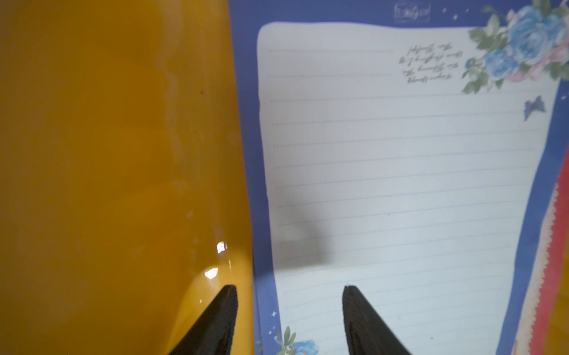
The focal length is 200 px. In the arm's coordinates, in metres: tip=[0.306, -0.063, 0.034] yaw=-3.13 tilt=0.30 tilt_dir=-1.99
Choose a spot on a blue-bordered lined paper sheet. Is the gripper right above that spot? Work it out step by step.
Blue-bordered lined paper sheet: pixel (404, 102)
Going straight down, the gripper lands at: (283, 273)
Offset right in the image ≈ 0.059 m
Offset up in the image ≈ 0.083 m
Image right, in the arm's axes = (cos(yaw), sin(yaw)) = (cos(-3.13), sin(-3.13)) = (-1.000, -0.012)
Image up, in the arm's axes = (-sin(yaw), cos(yaw)) = (0.012, -1.000)
Move = offset right × image right + offset up × image up = 0.059 × (-1.000, -0.012) + 0.083 × (0.012, -1.000) = (-0.058, -0.084) m
Target = tip + move = (0.306, -0.063) + (-0.058, -0.084) = (0.248, -0.147) m
Length of the move = √((-0.058)² + (-0.084)²) = 0.102 m
Lined up (within 0.02 m)? 0.102 ≥ 0.02, so no
